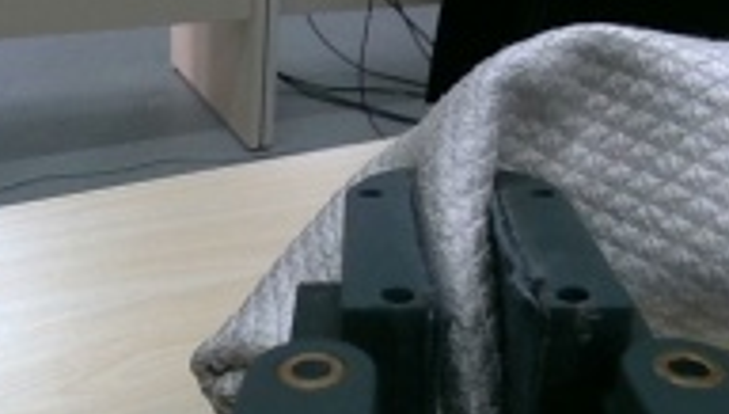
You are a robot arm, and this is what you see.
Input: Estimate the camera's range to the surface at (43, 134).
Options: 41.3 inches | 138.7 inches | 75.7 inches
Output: 75.7 inches
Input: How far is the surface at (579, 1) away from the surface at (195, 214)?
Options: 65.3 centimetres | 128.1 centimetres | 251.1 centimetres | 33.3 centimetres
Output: 128.1 centimetres
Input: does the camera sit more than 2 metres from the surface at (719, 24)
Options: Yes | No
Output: No
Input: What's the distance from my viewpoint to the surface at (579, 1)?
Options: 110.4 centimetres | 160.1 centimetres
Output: 160.1 centimetres
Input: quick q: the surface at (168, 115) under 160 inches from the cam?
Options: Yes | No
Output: Yes
